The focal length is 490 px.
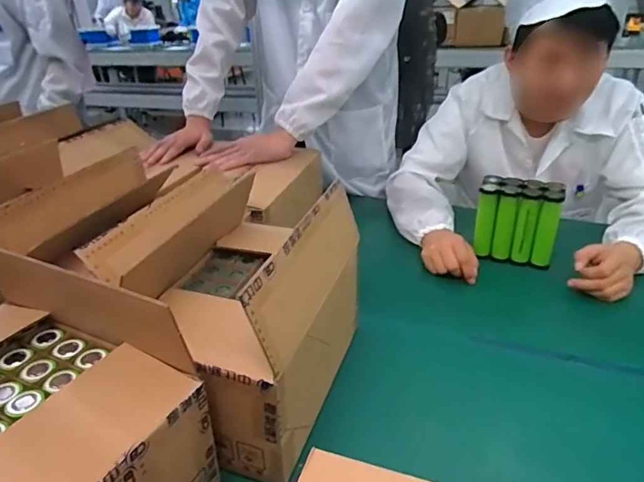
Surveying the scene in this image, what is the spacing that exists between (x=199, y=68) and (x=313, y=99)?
0.951 feet

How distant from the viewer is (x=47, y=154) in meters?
0.826

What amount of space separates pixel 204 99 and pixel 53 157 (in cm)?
33.7

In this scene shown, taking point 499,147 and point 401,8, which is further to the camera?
point 499,147

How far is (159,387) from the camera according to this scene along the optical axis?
0.490 m

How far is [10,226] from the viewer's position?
595mm

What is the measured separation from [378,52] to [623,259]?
591mm

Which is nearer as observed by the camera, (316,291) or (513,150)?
(316,291)

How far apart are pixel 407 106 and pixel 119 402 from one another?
148.9 centimetres

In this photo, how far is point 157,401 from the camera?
488 millimetres

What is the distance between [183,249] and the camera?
1.853ft

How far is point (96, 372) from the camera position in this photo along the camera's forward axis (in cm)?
44.8

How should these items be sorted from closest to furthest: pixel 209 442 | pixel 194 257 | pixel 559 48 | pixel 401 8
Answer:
pixel 209 442 < pixel 194 257 < pixel 559 48 < pixel 401 8

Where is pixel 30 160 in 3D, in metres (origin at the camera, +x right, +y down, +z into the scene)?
(-0.479, -0.132, 0.799)

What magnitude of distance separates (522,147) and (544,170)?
6.9cm

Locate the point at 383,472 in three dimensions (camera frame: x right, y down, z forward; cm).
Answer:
(4.4, 16.7, 35.2)

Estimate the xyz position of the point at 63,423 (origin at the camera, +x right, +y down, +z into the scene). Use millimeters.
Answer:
(-226, 160, 422)

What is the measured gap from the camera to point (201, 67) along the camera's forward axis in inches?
41.12

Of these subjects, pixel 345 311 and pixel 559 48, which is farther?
pixel 559 48

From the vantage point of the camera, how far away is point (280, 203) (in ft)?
2.733

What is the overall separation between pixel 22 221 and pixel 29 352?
192mm

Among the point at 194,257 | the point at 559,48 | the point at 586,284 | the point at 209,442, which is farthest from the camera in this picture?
the point at 559,48

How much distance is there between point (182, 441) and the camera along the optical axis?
1.448 ft
